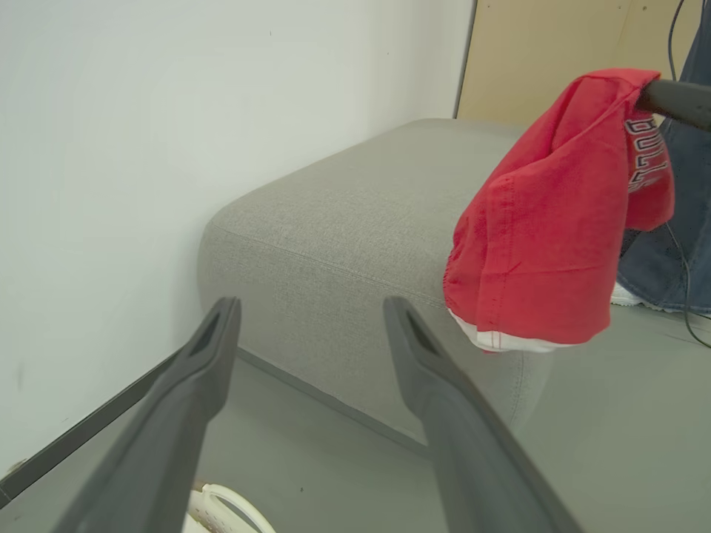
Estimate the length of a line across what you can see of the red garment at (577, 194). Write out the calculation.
Physical size ~ 19.9 cm
Edges: (499, 331), (649, 71)
Size in pixels = sqrt((649 - 499)**2 + (331 - 71)**2) = 300 px
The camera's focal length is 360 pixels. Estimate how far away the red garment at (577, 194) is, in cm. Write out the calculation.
Distance = focal length * physical size / size in pixels = 360 * 19.9 / 300 = 23.9 cm
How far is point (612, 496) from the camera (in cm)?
54.3
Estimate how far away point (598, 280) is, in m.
0.245
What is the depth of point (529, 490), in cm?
5.4
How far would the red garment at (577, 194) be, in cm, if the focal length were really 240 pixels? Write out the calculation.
Distance = focal length * physical size / size in pixels = 240 * 19.9 / 300 = 15.9 cm
